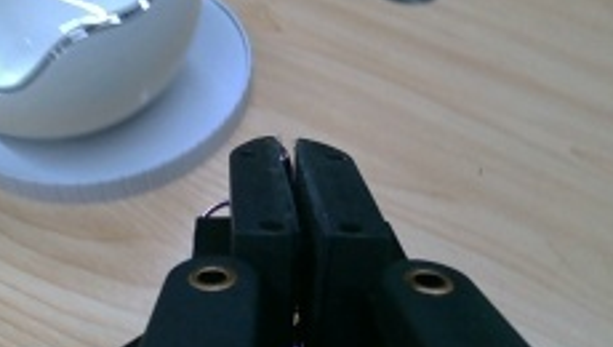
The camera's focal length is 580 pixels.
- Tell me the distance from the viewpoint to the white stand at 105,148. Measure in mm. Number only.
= 265
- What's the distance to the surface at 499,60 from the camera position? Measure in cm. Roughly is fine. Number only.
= 35
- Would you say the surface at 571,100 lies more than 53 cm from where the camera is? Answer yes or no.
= no
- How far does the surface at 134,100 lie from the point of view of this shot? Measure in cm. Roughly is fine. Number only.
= 24
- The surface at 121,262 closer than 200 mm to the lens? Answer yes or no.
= no
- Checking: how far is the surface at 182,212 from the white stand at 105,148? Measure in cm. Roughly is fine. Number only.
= 5
